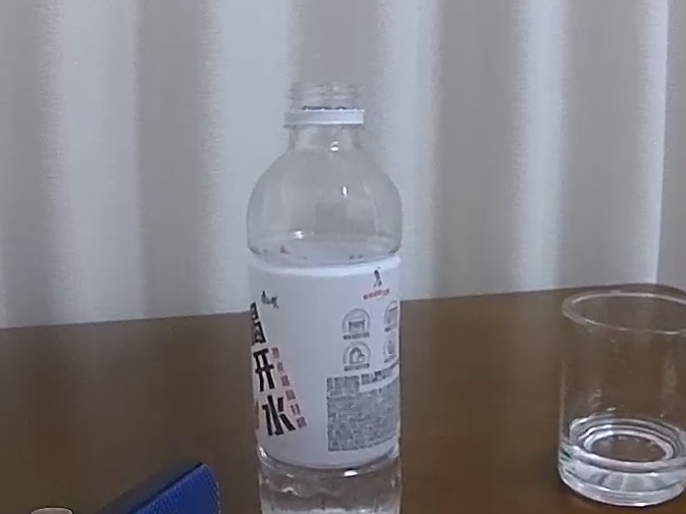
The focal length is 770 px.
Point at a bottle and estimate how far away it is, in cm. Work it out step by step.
Pixel: (325, 215)
Opposite edges: (251, 319), (399, 319)
Apparent size = 399 - 251 = 148 px
Real size ≈ 5.3 cm
Distance = focal length * real size / apparent size = 770 * 5.3 / 148 = 27.6 cm
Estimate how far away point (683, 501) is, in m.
0.341
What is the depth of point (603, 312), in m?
0.360
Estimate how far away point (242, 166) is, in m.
0.602
